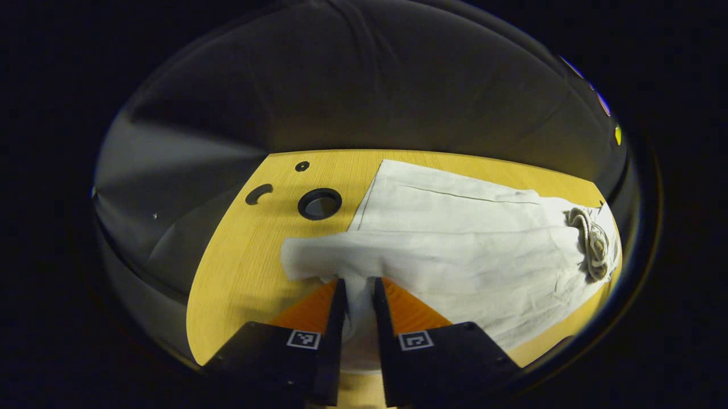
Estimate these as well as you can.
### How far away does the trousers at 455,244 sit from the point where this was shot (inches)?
Roughly 6.1in.

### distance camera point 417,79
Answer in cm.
Roughly 15.5cm.

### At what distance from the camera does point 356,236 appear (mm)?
Roughly 160mm.

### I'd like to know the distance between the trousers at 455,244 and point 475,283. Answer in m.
Roughly 0.048m.

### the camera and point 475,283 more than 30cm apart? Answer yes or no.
No.

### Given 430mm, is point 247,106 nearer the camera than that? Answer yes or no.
Yes.

